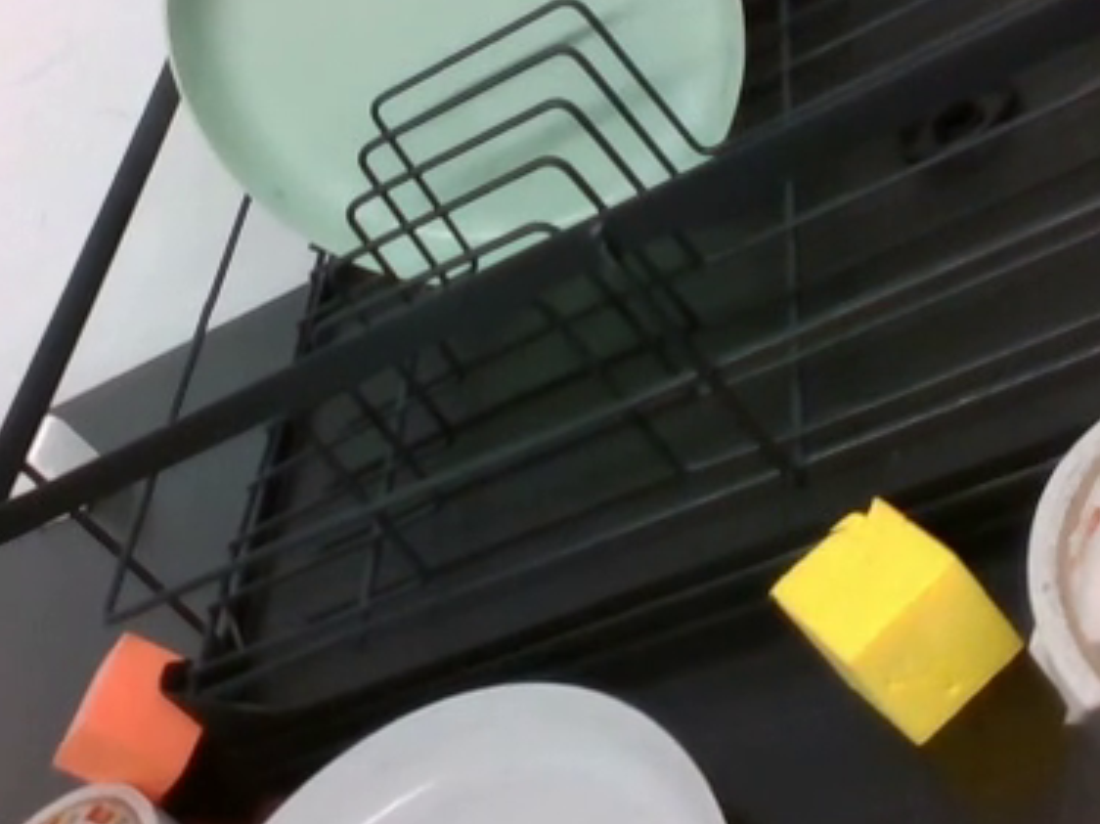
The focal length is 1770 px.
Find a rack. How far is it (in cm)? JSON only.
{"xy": [1080, 142], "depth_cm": 53.1}
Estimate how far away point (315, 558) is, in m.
0.600
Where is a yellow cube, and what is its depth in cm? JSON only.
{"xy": [884, 599], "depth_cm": 42.2}
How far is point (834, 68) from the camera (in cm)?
62.7
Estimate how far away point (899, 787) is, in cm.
42.3
